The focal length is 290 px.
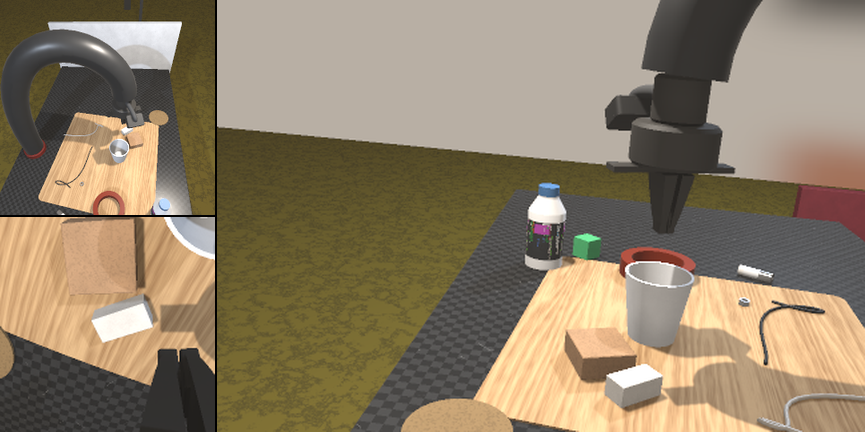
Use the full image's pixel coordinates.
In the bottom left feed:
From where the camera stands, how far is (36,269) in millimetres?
256

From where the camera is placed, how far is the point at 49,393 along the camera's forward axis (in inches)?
13.23

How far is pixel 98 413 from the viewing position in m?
0.345

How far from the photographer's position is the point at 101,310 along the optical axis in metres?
0.262

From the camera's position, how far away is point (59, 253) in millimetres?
246
